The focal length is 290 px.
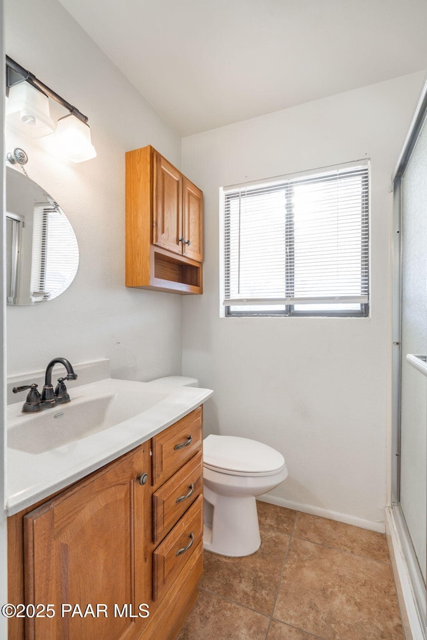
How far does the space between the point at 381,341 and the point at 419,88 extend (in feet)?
4.65

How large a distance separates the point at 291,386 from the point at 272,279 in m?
0.71

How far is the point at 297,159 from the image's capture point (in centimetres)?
188

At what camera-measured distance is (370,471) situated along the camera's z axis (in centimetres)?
170

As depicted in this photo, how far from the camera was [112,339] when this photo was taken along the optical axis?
153cm

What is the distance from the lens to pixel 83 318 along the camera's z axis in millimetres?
1354

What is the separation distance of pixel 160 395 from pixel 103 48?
172 cm

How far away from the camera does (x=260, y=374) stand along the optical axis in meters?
1.96

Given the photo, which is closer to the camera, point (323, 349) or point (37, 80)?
point (37, 80)

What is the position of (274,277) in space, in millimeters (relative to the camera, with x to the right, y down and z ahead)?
(410, -284, 1959)

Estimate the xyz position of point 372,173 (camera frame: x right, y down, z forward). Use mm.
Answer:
(919, -850, 1687)

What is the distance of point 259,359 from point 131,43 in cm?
185

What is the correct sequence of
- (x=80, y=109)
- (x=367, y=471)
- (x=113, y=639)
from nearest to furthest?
(x=113, y=639)
(x=80, y=109)
(x=367, y=471)

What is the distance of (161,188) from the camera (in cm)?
160

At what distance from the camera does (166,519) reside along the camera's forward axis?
99 centimetres

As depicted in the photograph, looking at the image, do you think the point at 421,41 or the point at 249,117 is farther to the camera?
the point at 249,117

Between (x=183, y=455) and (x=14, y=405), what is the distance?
2.05 ft

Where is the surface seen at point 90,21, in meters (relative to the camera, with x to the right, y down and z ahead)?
(-0.56, -1.36, 1.33)

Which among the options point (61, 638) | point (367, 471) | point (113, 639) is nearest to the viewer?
point (61, 638)

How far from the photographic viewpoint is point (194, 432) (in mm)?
1186

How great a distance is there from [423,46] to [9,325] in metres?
2.26

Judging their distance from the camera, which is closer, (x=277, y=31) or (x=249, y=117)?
(x=277, y=31)

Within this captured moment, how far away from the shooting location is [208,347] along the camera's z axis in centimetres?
212
